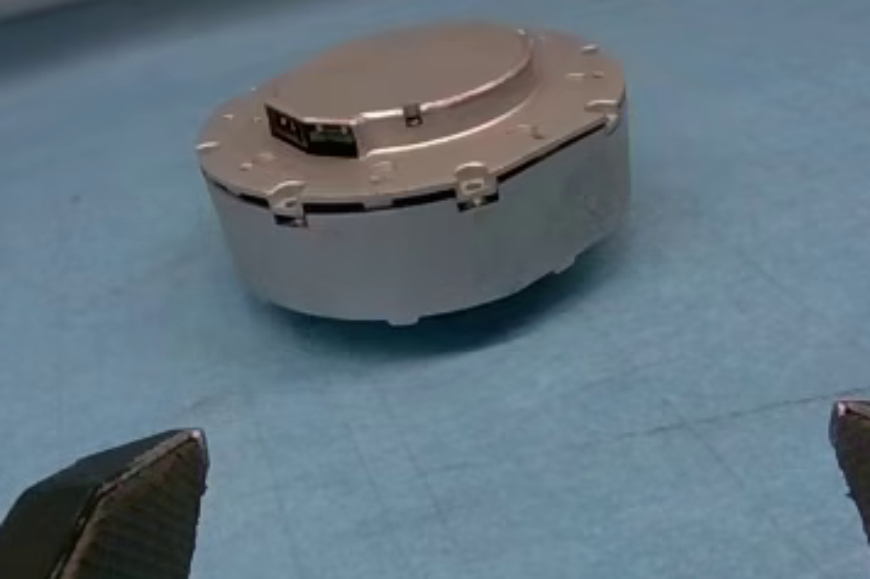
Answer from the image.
Suppose the image is a map with north at the bottom. Is the scalloped lid north of the housing? -> no
Reading the image line by line, starting at the top like a page of text, which of the housing or the scalloped lid comes later? -> the housing
